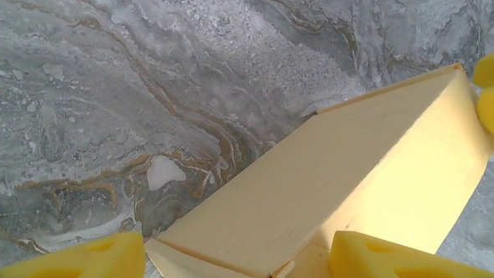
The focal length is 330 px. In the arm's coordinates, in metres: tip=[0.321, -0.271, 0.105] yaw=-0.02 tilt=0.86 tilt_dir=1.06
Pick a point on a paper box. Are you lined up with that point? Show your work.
Paper box: at (388, 164)
Where the gripper would land if lowered straight down: (190, 242)
Offset right in the image ≈ 0.056 m
Offset up in the image ≈ 0.028 m
Image right, in the arm's axes = (cos(yaw), sin(yaw)) = (cos(-0.02), sin(-0.02)) = (1.000, -0.020)
Image up, in the arm's axes = (-sin(yaw), cos(yaw)) = (0.020, 1.000)
Move = offset right × image right + offset up × image up = 0.056 × (1.000, -0.020) + 0.028 × (0.020, 1.000) = (0.057, 0.027) m
Target = tip + move = (0.321, -0.271) + (0.057, 0.027) = (0.378, -0.244) m
Distance to move = √(0.057² + 0.027²) = 0.063 m
Lined up (within 0.02 m)? 0.063 ≥ 0.02, so no
